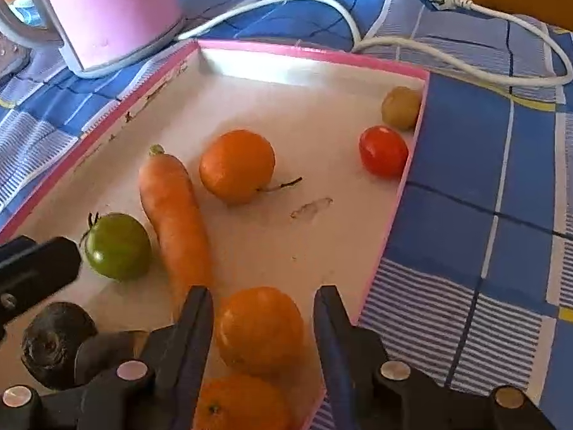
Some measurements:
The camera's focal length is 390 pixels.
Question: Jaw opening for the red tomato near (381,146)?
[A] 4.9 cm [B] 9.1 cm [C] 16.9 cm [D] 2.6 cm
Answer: [D]

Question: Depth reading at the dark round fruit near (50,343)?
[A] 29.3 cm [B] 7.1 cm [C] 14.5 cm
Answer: [C]

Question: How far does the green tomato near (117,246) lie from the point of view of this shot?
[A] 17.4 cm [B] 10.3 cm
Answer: [A]

